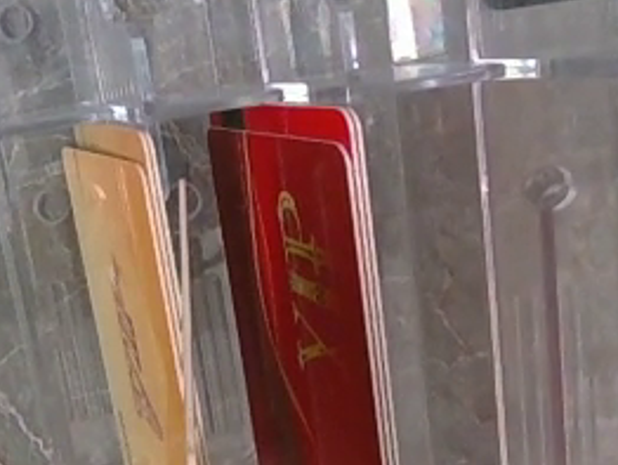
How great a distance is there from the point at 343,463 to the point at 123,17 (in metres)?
0.10

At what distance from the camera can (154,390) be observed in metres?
0.15

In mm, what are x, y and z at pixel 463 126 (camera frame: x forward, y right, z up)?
(200, 32, 22)

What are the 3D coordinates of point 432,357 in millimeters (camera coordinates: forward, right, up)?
(211, 28, -28)

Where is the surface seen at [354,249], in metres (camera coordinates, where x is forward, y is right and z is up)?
(0.123, 0.006, -0.002)

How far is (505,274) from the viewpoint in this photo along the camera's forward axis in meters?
0.21

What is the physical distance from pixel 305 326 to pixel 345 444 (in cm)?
1.9

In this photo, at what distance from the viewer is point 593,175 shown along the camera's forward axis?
8.35 inches

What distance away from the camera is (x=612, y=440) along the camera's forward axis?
9.03 inches

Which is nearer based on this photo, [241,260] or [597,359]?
[241,260]

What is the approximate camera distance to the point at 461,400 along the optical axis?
0.705 feet

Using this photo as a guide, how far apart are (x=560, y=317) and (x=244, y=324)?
0.08 m

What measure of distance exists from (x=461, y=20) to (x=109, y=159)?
0.251 ft

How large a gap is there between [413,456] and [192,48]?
105 mm

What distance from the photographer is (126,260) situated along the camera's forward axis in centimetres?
15.2

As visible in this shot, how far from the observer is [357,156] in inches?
4.72

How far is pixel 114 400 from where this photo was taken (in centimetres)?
19.1

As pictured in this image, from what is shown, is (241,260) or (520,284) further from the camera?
(520,284)

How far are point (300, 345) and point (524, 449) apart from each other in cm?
9.9

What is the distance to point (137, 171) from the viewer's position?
0.447ft
